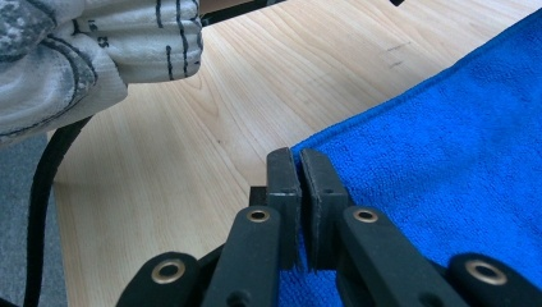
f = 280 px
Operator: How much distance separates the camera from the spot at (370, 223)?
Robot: 6.7 cm
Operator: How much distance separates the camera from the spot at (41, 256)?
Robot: 20.4 cm
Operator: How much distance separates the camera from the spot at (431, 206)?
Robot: 16.3 cm
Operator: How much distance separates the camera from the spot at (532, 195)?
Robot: 17.0 cm
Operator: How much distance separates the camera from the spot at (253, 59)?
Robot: 27.7 cm
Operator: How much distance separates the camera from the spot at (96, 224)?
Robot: 17.8 cm
